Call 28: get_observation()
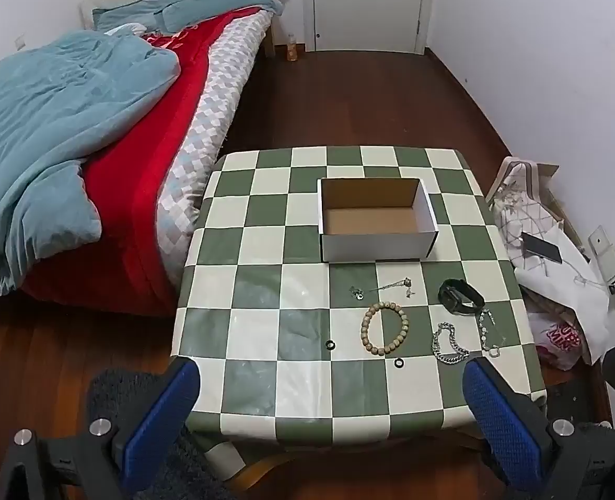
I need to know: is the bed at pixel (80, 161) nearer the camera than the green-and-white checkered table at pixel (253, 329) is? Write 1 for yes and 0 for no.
0
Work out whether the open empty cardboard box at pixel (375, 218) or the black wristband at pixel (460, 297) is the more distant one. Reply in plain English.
Looking at the open empty cardboard box at pixel (375, 218) and the black wristband at pixel (460, 297), the one further back is the open empty cardboard box.
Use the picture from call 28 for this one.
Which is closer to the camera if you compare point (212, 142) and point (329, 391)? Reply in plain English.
Of point (212, 142) and point (329, 391), nearest the camera position is point (329, 391).
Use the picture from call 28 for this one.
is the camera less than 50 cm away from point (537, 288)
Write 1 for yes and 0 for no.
0
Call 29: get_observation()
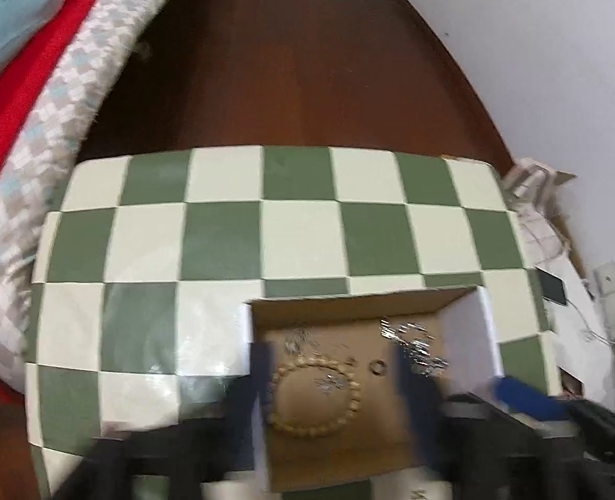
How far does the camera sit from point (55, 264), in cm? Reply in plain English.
Point (55, 264) has a depth from the camera of 24.9 cm.
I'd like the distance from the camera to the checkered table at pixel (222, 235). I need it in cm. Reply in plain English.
The checkered table at pixel (222, 235) has a depth from the camera of 28.8 cm.
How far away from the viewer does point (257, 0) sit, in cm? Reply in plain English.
The camera's distance to point (257, 0) comes out to 135.9 cm.
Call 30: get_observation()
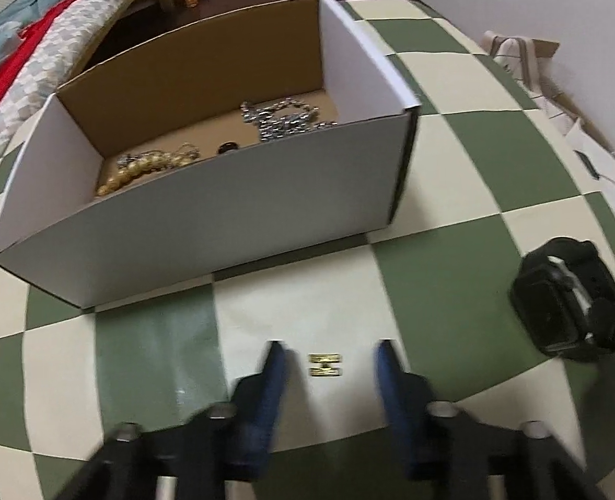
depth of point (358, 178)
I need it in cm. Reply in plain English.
Seen from the camera, point (358, 178) lies at a depth of 11.2 cm.
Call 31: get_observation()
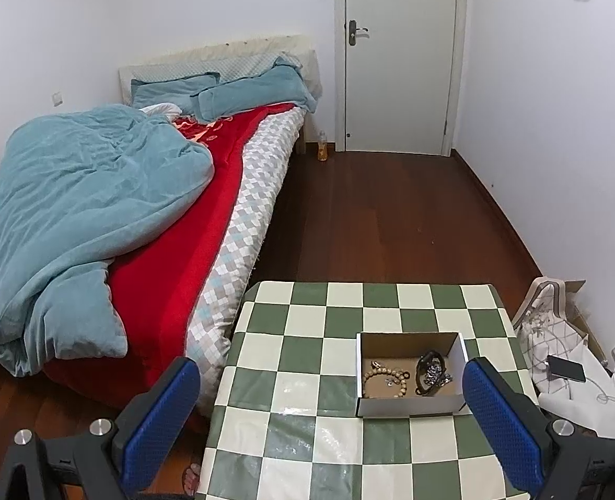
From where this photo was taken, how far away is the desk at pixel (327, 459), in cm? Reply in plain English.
The picture puts the desk at pixel (327, 459) at a depth of 40.5 cm.
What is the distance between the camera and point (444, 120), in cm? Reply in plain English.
The estimated depth of point (444, 120) from the camera is 218.2 cm.
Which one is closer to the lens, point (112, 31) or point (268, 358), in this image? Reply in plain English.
Of point (112, 31) and point (268, 358), the one in front from the camera's view is point (268, 358).
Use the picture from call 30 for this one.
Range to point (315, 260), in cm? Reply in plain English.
The distance from the camera to point (315, 260) is 14.7 cm.
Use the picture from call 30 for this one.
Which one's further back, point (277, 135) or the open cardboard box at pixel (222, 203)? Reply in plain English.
Comparing the open cardboard box at pixel (222, 203) and point (277, 135), the more distant object is point (277, 135).
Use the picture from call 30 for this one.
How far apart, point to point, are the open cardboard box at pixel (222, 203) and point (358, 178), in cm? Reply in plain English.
The actual distance between the open cardboard box at pixel (222, 203) and point (358, 178) is close to 4.8 cm.
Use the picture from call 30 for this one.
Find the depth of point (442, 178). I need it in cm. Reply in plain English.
The range from the camera to point (442, 178) is 16.1 cm.
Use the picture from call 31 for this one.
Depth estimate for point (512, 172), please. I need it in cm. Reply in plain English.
Relative to the camera, point (512, 172) sits at a depth of 144.0 cm.
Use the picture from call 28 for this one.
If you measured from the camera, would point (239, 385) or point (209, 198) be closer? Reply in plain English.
Between point (239, 385) and point (209, 198), the one more in the foreground is point (239, 385).
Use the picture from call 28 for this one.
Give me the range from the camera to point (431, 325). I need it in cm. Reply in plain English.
Relative to the camera, point (431, 325) sits at a depth of 44.4 cm.
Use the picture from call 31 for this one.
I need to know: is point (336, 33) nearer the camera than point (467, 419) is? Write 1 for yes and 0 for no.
0
